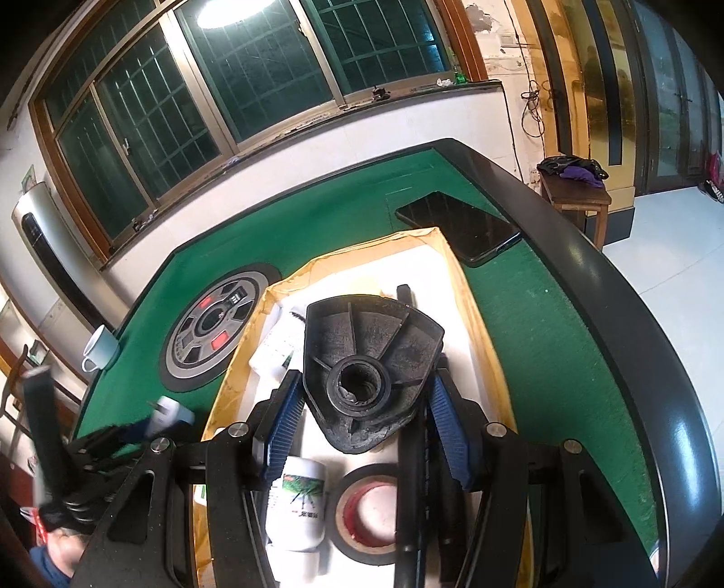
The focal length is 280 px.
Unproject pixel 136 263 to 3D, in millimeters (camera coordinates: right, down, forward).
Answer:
(-1518, -289, 1389)

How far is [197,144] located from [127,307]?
128.2cm

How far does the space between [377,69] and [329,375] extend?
4.835ft

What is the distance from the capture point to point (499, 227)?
0.26 metres

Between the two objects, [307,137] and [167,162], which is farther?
[167,162]

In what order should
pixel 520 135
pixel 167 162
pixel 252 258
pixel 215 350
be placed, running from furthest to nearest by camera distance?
pixel 167 162 → pixel 520 135 → pixel 252 258 → pixel 215 350

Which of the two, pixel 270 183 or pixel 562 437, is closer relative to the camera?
pixel 562 437

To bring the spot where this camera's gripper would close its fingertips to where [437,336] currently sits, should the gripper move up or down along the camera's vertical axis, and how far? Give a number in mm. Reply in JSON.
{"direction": "up", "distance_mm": 23}

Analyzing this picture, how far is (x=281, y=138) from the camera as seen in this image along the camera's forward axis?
1.07m

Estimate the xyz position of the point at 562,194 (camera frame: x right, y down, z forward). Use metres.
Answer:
(0.709, -0.398, 0.743)

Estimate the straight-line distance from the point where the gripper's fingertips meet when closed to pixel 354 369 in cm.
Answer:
2.5

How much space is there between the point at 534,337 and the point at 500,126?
136.5 cm

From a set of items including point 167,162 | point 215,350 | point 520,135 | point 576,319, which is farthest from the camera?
point 167,162

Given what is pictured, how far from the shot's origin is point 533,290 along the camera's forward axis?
0.20 m

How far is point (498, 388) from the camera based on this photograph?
111 millimetres

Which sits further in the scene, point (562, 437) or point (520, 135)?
point (520, 135)

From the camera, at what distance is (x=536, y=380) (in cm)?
14.9

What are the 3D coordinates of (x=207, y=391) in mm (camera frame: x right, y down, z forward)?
(-161, 89, 246)

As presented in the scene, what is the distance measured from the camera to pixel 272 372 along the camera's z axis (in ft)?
0.66

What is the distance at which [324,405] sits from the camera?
0.339 feet

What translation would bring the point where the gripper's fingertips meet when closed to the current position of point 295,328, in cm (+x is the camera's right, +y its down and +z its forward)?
(-5.5, -1.9, 9.0)

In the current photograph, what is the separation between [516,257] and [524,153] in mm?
1359

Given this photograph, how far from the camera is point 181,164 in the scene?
1236 mm

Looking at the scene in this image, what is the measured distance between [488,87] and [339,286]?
1.33 metres

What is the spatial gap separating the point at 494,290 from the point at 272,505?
0.22 metres

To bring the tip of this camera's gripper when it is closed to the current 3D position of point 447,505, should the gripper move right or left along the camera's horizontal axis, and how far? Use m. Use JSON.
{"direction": "right", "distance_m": 0.037}

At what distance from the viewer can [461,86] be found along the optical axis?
90.0cm
